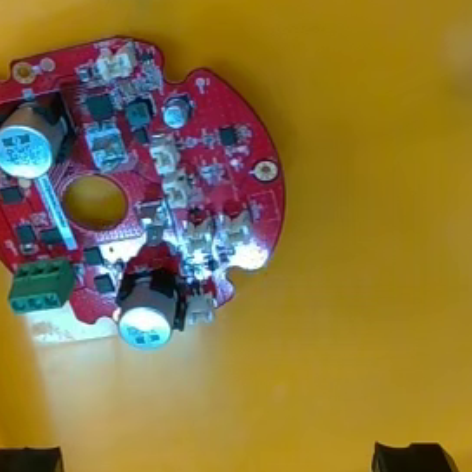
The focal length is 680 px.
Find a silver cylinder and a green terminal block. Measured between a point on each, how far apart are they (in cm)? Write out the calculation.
Silver cylinder: at (26, 141), depth ~ 16.8 cm
Green terminal block: at (44, 285), depth ~ 19.6 cm
Offset across the image ~ 4.1 cm
Depth offset = 19.6 - 16.8 = 2.8 cm
Distance = sqrt(offset across the image**2 + depth offset**2) = sqrt(4.1**2 + 2.8**2) = 5.0 cm
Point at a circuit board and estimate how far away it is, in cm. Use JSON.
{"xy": [196, 181], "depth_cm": 18.9}
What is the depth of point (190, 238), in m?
0.191
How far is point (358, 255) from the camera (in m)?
0.223
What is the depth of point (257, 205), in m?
0.193
